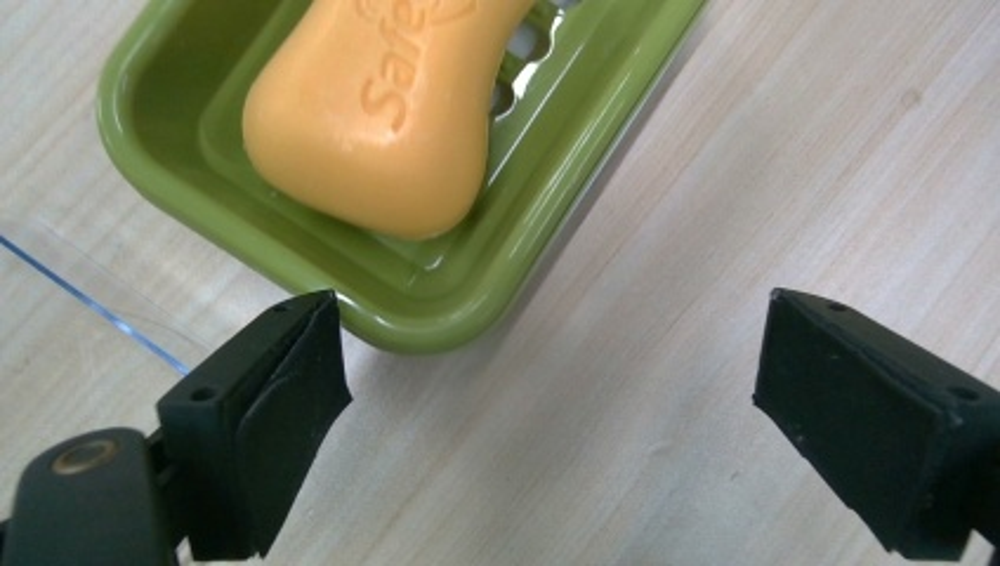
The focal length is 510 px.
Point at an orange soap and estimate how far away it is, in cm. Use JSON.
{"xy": [366, 112], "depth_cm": 9.7}
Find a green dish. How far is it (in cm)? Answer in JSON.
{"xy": [425, 291], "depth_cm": 12.1}
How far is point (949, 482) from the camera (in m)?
0.061
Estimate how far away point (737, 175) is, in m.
0.145
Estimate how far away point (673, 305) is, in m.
0.143
